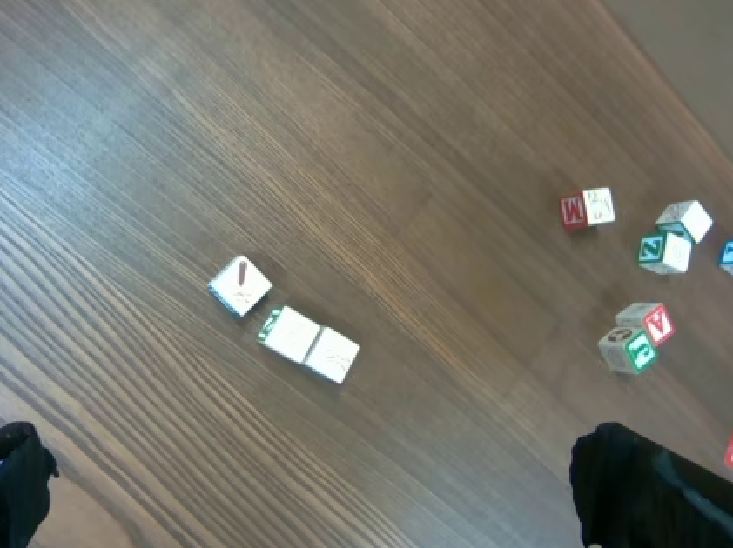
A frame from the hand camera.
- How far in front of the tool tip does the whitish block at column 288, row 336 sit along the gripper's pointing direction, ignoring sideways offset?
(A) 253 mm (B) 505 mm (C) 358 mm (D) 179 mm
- (A) 253 mm
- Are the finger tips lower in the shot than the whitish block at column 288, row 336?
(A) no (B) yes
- (B) yes
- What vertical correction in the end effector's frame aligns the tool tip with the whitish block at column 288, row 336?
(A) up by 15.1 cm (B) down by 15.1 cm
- (B) down by 15.1 cm
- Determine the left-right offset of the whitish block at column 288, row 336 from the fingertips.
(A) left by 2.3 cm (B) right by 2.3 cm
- (A) left by 2.3 cm
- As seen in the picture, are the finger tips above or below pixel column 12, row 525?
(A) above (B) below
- (A) above
